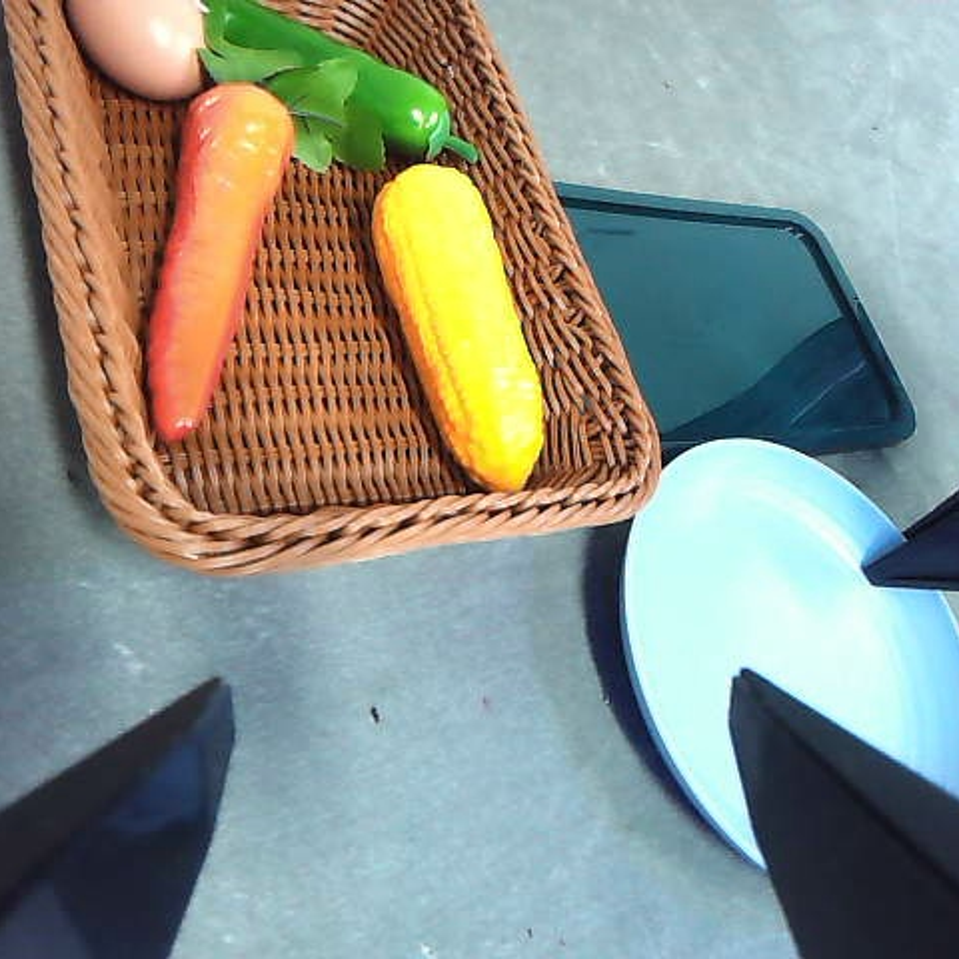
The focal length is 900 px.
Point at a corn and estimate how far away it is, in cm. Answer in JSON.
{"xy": [460, 326], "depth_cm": 33.3}
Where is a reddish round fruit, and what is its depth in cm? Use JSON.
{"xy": [140, 36], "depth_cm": 33.8}
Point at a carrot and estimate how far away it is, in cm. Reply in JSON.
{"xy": [212, 222], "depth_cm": 31.4}
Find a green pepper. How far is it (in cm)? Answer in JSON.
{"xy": [406, 108], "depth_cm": 37.8}
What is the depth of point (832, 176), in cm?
65.0
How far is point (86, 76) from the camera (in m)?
0.350
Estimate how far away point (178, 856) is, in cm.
10.5
